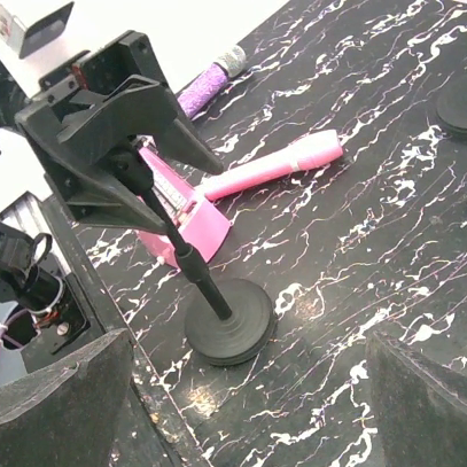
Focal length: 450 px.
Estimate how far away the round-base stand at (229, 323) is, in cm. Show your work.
Actual size ≈ 10.8 cm
Opposite edges: (192, 347), (270, 298)
Size in the image = √((270 − 192)² + (347 − 298)²) = 92 px
Depth = focal length × actual size ÷ size in the image = 450 × 10.8 ÷ 92 = 52.8 cm
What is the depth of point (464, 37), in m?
0.65
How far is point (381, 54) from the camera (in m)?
0.70
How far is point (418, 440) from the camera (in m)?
0.10
